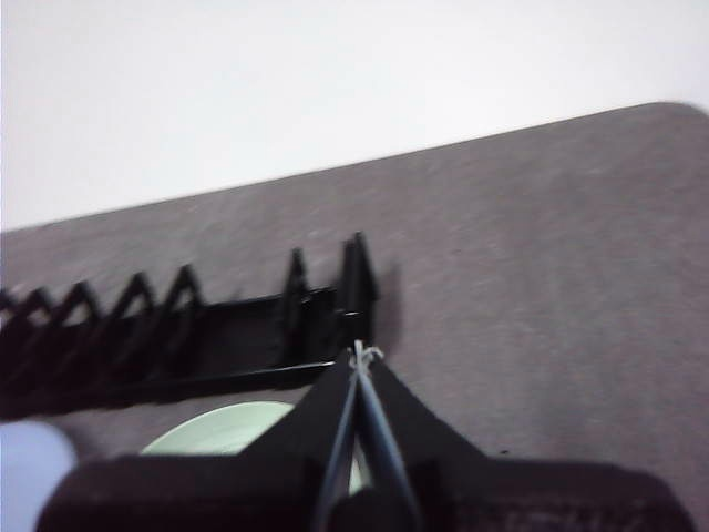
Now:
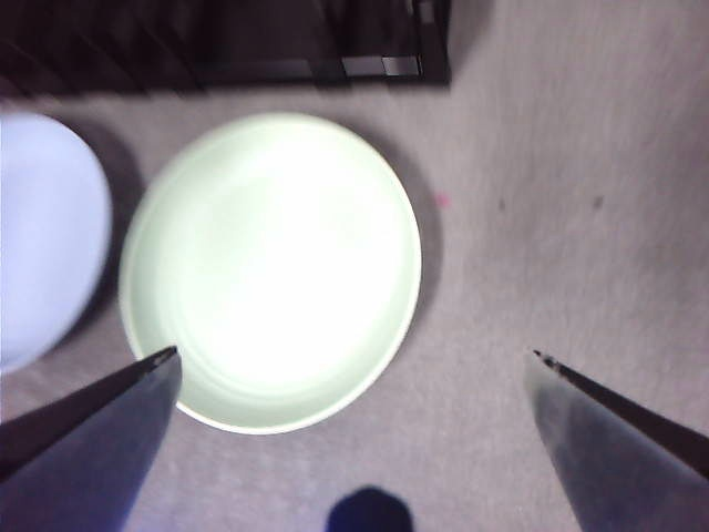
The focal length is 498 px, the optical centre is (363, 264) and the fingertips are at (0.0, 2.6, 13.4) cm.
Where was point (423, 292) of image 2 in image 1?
out of view
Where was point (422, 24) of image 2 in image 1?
[354, 328]
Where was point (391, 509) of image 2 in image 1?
out of view
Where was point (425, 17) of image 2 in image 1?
[356, 325]
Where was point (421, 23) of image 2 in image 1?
[353, 328]
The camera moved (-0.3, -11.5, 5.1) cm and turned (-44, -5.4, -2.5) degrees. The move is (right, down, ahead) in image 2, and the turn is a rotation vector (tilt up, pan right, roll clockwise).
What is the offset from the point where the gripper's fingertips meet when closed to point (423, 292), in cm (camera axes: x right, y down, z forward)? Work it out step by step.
In image 1: out of view, so can't triangulate
Estimated depth: about 30.9 cm
Right of the camera = (x - centre x) * depth / focal length = (423 - 363) * 30.9 / 498 = 3.7 cm
Down from the camera = (y - centre y) * depth / focal length = (292 - 264) * 30.9 / 498 = 1.7 cm
From the fingertips = (right, down, depth) - fingertips = (3.7, 1.7, 30.9) - (0.0, 2.6, 13.4) = (3.7, -0.9, 17.5) cm
If I closed now, would that point be between the fingertips? no
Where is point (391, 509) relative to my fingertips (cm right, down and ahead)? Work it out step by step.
In image 1: out of view, so can't triangulate
Estimated depth: about 29.1 cm
Right of the camera = (x - centre x) * depth / focal length = (391 - 363) * 29.1 / 498 = 1.6 cm
Down from the camera = (y - centre y) * depth / focal length = (509 - 264) * 29.1 / 498 = 14.3 cm
From the fingertips = (right, down, depth) - fingertips = (1.6, 14.3, 29.1) - (0.0, 2.6, 13.4) = (1.6, 11.7, 15.7) cm
If I closed now, would that point be between the fingertips? no
